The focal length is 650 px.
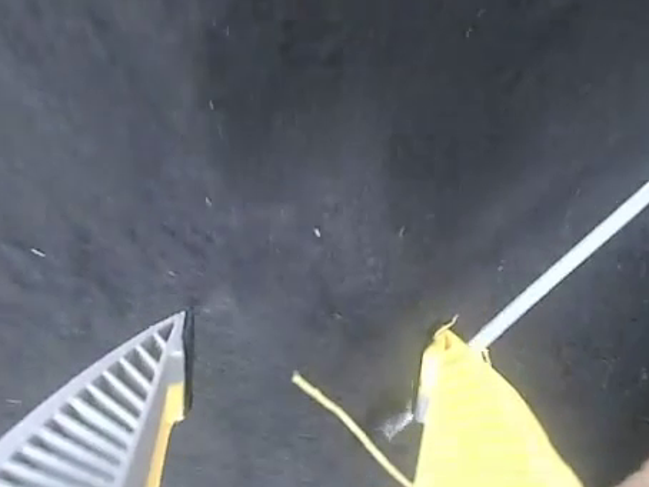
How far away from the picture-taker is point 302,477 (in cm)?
18.8

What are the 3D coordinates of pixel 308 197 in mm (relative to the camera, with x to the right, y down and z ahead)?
(-4, -11, 156)

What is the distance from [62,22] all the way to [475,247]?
0.109 metres

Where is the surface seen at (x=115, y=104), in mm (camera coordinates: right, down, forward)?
(-48, -32, 145)

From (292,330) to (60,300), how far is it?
6.2 centimetres

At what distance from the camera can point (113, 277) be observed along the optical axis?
163mm

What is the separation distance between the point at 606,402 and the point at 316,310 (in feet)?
0.265

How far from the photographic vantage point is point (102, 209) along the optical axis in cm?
15.5

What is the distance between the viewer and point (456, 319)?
170 mm

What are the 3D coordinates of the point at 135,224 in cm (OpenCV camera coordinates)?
(-4.7, -0.5, 15.7)

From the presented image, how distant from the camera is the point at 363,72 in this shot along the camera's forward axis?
14.5cm

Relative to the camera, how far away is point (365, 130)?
5.91 inches

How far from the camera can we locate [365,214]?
158 mm

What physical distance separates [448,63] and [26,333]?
0.127 m

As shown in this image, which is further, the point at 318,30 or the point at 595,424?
the point at 595,424

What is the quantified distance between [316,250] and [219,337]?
36 mm

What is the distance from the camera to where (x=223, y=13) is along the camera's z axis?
139 millimetres

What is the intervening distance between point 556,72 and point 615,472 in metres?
0.112

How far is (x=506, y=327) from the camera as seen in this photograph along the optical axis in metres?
0.170
